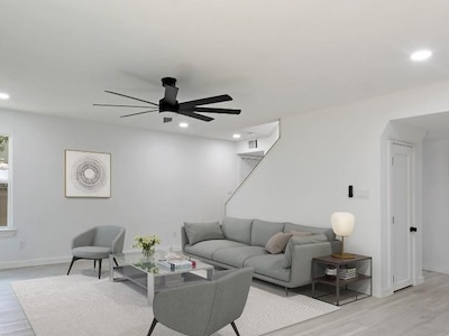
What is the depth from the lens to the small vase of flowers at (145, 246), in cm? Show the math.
Opposite edges: (134, 244), (159, 244)
True span parallel to the image plane ≈ 33.2 cm
Apparent span = 159 − 134 = 25 px
Focal length ≈ 340 px
Depth = focal length × true span ÷ apparent span = 340 × 33.2 ÷ 25 = 451.5 cm
